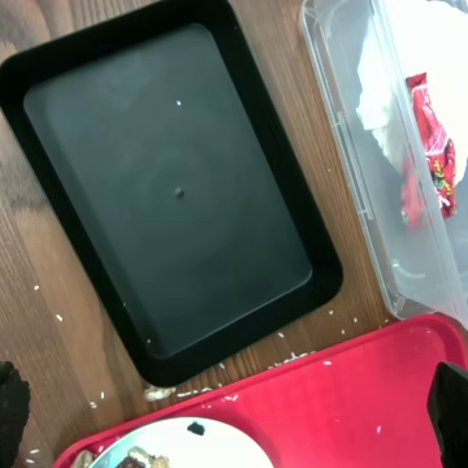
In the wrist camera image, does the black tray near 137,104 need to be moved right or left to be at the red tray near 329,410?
Right

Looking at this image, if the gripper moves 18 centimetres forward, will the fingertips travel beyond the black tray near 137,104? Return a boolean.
False

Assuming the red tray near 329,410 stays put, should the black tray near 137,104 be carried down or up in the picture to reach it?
Down

